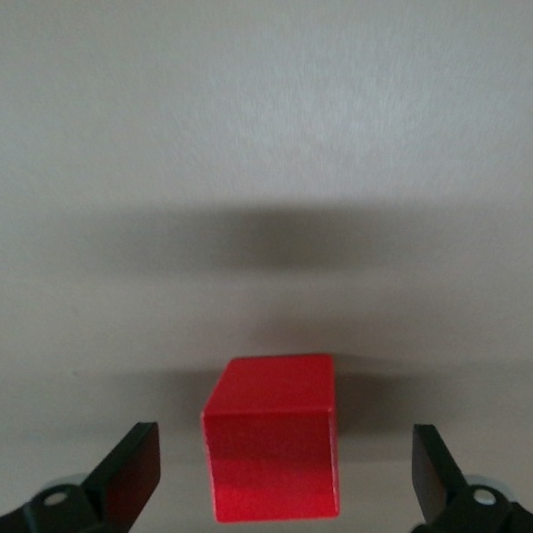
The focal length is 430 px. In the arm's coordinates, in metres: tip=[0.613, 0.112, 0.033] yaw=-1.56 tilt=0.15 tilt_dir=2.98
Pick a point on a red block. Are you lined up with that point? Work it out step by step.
Red block: pixel (272, 438)
Where the gripper would land: (287, 434)
Gap right in the picture ≈ -0.006 m
Gap up in the picture ≈ -0.002 m
Picture right, in the arm's axes = (cos(yaw), sin(yaw)) = (cos(-1.56), sin(-1.56)) = (0.011, -1.000)
Picture up, in the arm's axes = (-sin(yaw), cos(yaw)) = (1.000, 0.011)
Move = gap right × picture right + gap up × picture up = -0.006 × (0.011, -1.000) + (-0.002) × (1.000, 0.011) = (-0.002, 0.006) m
Target = tip + move = (0.613, 0.112) + (-0.002, 0.006) = (0.611, 0.118) m
Length of the move = √((-0.002)² + 0.006²) = 0.006 m
Lined up (within 0.02 m)? 0.006 < 0.02, so yes
